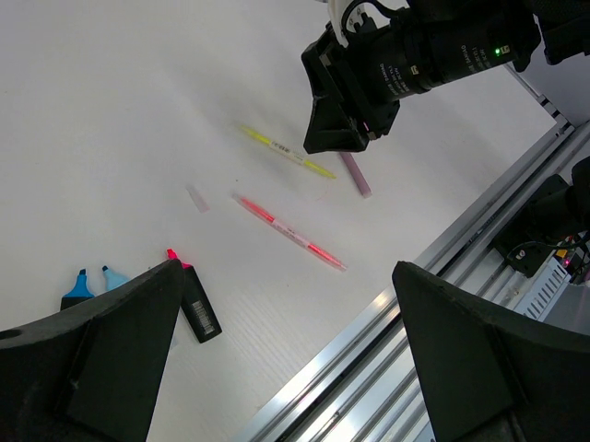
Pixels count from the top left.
**Question:** What's the depth to the spot at (328, 356)? In millimeters, please. Format: JSON
**Answer:** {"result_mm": 381}

**Question:** what depth is the spot at (557, 332) at
In millimeters, please. Format: JSON
**Answer:** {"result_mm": 79}

**Question:** Tell me how much more distant the spot at (529, 85) is than the spot at (18, 185). In millimeters, please. Format: JSON
**Answer:** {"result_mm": 326}

**Question:** Tell me the distance from the camera to the spot at (560, 23). In millimeters, please. Format: JSON
**Answer:** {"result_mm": 206}

**Question:** Range to the spot at (72, 195)? In millimeters, please. Format: JSON
**Answer:** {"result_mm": 365}

**Question:** Give me the range from the camera to the spot at (26, 379). In millimeters, please. Format: JSON
**Answer:** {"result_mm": 61}

